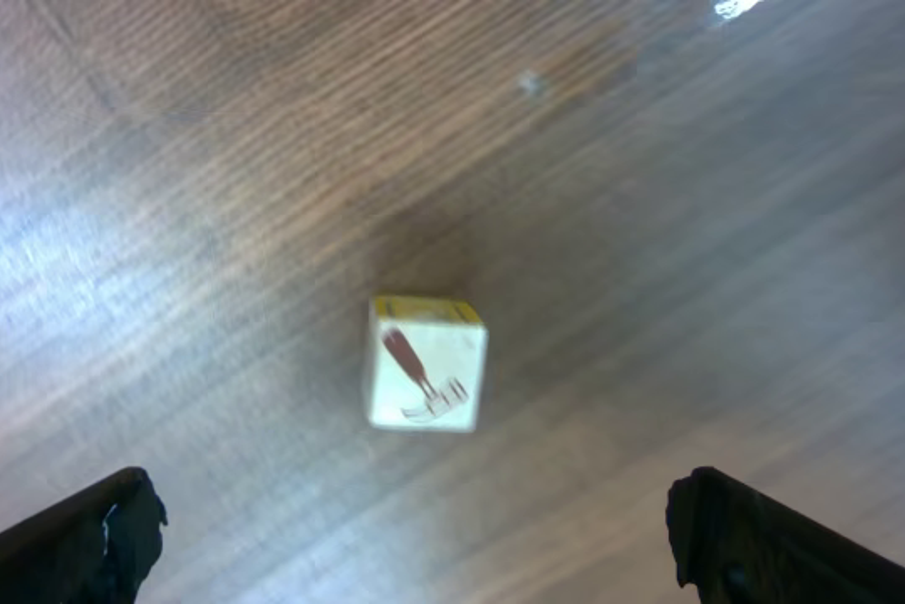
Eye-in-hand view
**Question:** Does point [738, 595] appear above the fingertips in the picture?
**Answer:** No.

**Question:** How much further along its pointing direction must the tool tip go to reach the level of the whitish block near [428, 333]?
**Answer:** The whitish block near [428, 333] is 0.055 metres ahead.

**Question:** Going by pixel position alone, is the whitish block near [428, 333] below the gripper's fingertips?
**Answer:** No.

